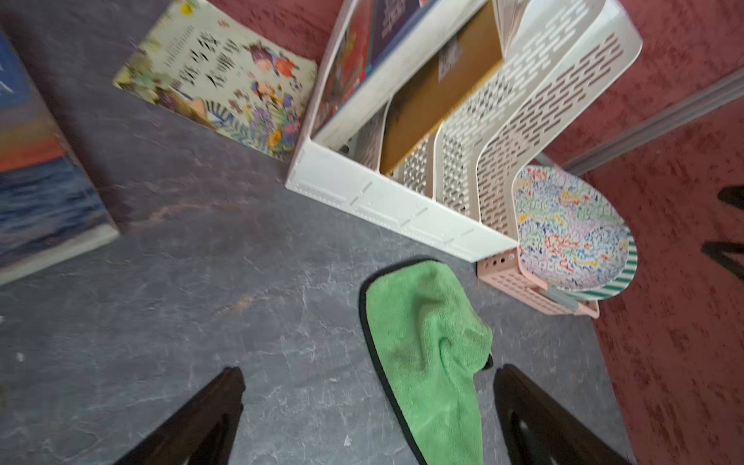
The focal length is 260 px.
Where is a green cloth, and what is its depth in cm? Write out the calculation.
Position in the image: (430, 347)
Endpoints: (383, 387), (490, 347)
Size in the image = √((490 − 383)² + (387 − 347)²) = 114 px
Real size ≈ 14.0 cm
Depth = focal length × real size ÷ size in the image = 260 × 14.0 ÷ 114 = 31.9 cm
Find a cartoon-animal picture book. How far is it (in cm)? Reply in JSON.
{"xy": [202, 68], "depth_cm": 32.1}
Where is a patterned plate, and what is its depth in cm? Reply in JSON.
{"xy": [574, 236], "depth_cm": 47.4}
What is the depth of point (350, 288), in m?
0.324
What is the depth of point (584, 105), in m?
0.345
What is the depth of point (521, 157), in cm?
41.3
